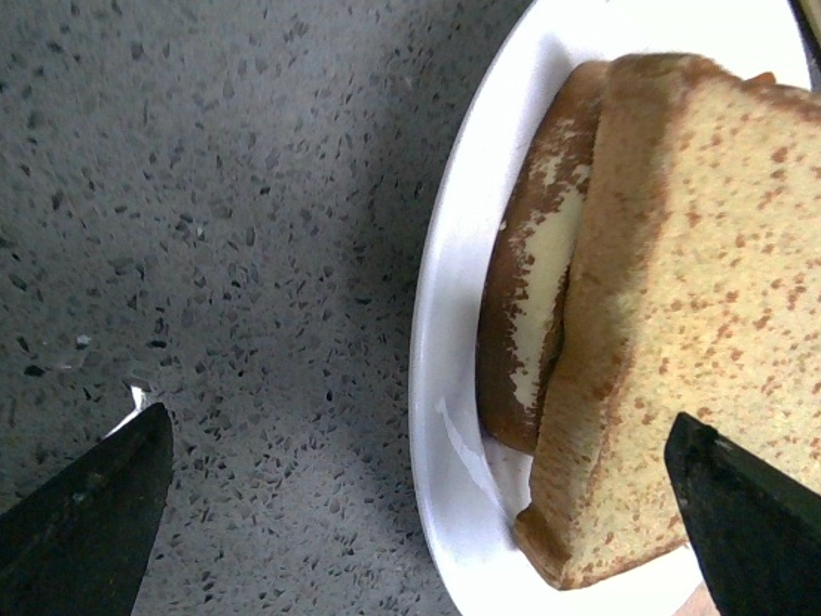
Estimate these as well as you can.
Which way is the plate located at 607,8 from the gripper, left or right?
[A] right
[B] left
A
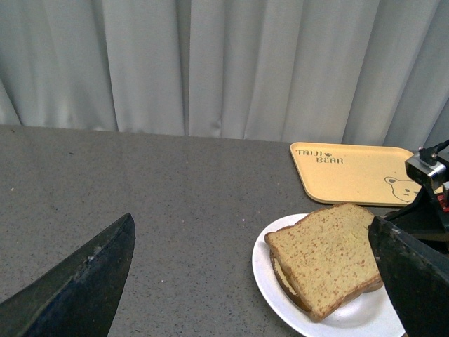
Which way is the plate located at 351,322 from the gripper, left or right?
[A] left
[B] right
B
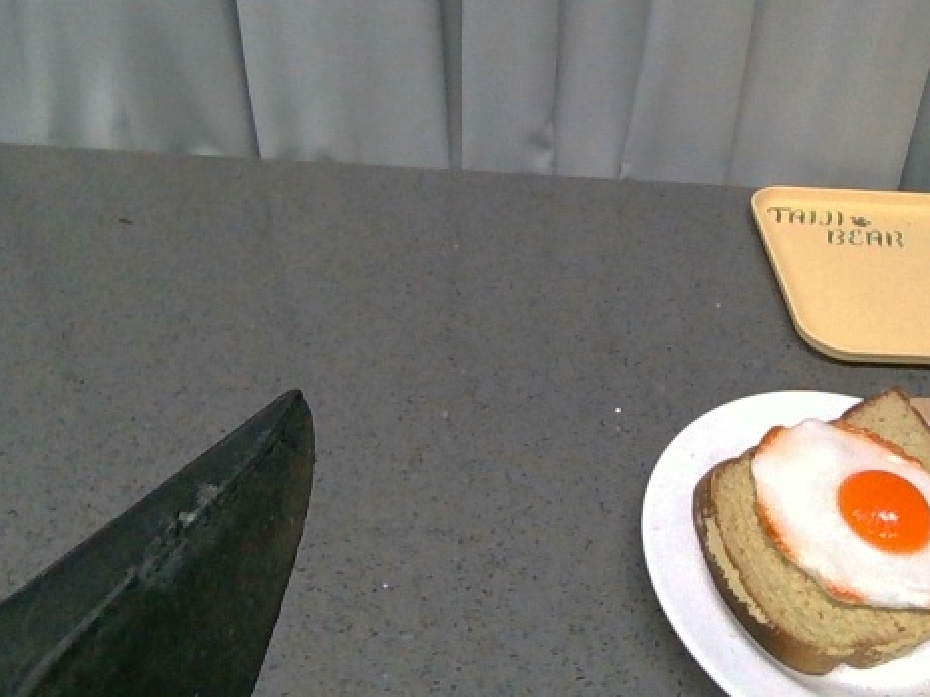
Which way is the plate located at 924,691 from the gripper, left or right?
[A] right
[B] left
A
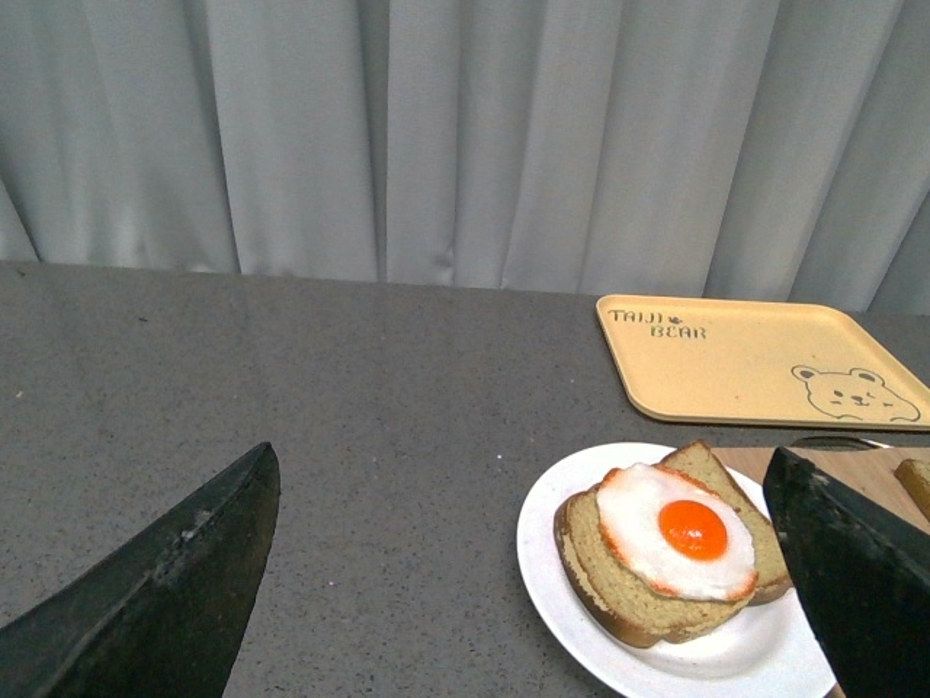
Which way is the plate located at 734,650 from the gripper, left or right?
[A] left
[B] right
B
